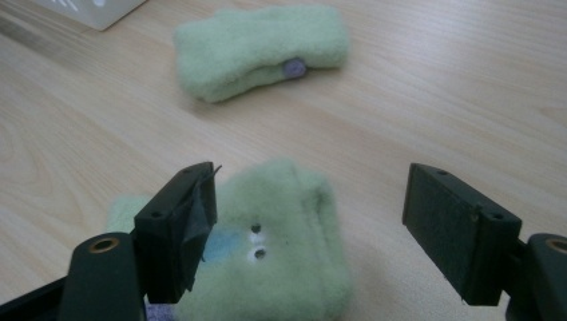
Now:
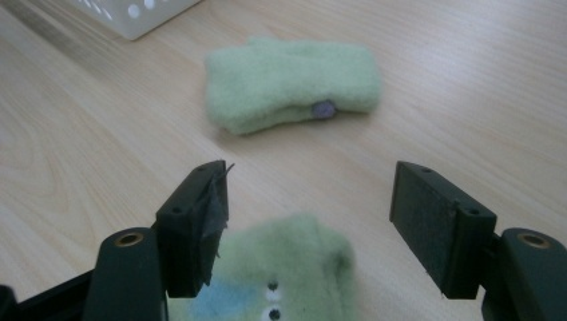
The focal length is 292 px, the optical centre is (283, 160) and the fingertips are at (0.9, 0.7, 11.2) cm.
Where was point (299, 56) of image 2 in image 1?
[265, 20]
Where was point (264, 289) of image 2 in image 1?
[247, 232]
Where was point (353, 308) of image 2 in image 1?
[337, 242]
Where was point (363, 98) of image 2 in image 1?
[331, 51]
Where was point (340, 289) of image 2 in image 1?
[322, 224]
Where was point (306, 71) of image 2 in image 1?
[273, 32]
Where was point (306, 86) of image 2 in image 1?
[274, 45]
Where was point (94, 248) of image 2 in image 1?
[82, 225]
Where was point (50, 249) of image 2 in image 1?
[38, 230]
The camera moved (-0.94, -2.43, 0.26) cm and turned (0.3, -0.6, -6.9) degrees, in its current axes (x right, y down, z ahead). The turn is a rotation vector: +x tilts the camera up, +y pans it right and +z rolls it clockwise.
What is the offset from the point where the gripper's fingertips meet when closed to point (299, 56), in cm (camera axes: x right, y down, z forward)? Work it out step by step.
Match in image 1: (265, 20)
Lens distortion: small
Without the rotation = (265, 20) rotated by (-0.3, 0.6, 6.9) degrees = (285, 21)
Parallax in y = 21 - 56 = -35 px
Pixels from centre = 21 - 160 = -139 px
Depth = (focal length * move down - pixels from centre * move ahead) / parallax = (292 * (-2.43) - (-139) * 0.26) / (-35) = (-709.56 - (-36.14)) / (-35) = -673.42 / (-35) = 19.2 cm
Right of the camera = (x - centre x) * depth / focal length = (299 - 283) * 19.2 / 292 = 1.1 cm
Down from the camera = (y - centre y) * depth / focal length = (56 - 160) * 19.2 / 292 = -6.8 cm
Offset = (right, down, depth) - fingertips = (1.1, -6.8, 19.2) - (0.9, 0.7, 11.2) = (0.2, -7.5, 8.0) cm
Between the fingers? no
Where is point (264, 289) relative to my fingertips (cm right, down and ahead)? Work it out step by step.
Match in image 1: (247, 232)
Lens distortion: small
Without the rotation = (247, 232) rotated by (-0.3, 0.6, 6.9) degrees = (242, 229)
Parallax in y = 229 - 289 = -60 px
Pixels from centre = 229 - 160 = 69 px
Depth = (focal length * move down - pixels from centre * move ahead) / parallax = (292 * (-2.43) - 69 * 0.26) / (-60) = (-709.56 - 17.94) / (-60) = -727.5 / (-60) = 12.1 cm
Right of the camera = (x - centre x) * depth / focal length = (264 - 283) * 12.1 / 292 = -0.8 cm
Down from the camera = (y - centre y) * depth / focal length = (289 - 160) * 12.1 / 292 = 5.3 cm
Offset = (right, down, depth) - fingertips = (-0.8, 5.3, 12.1) - (0.9, 0.7, 11.2) = (-1.7, 4.6, 0.9) cm
Between the fingers? no
